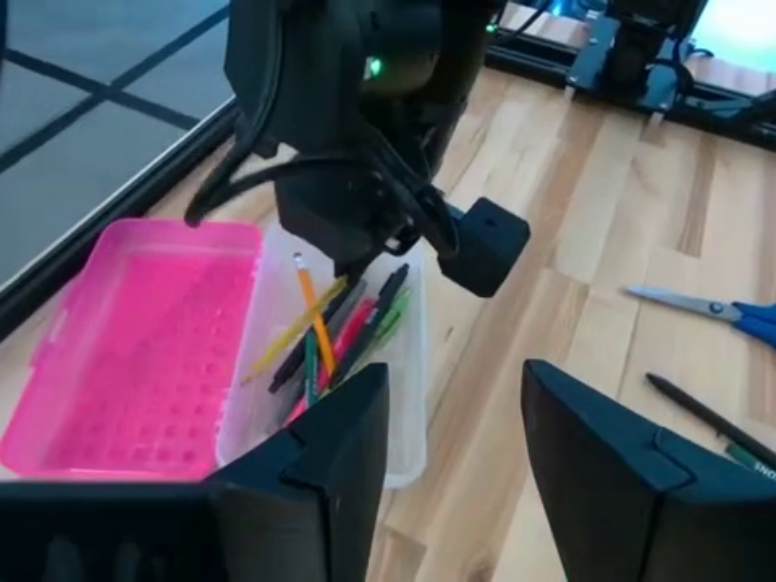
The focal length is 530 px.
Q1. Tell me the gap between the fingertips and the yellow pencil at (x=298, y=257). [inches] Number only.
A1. 14.2

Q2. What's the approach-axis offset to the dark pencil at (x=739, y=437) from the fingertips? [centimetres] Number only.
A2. 22.7

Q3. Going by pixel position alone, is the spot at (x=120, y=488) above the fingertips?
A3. no

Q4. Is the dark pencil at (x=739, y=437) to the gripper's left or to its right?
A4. right

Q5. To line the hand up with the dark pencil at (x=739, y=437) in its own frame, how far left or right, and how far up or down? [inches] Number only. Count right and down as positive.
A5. [9.1, 6.8]

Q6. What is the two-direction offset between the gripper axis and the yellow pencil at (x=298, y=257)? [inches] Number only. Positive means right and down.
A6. [-4.3, 2.7]

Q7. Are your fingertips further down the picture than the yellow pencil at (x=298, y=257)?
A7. yes

